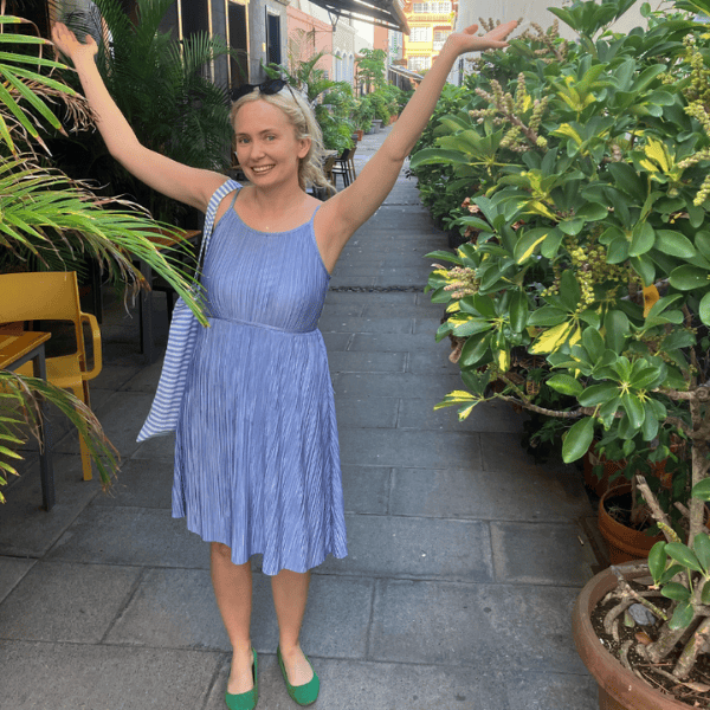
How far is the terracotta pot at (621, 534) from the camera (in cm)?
282.9
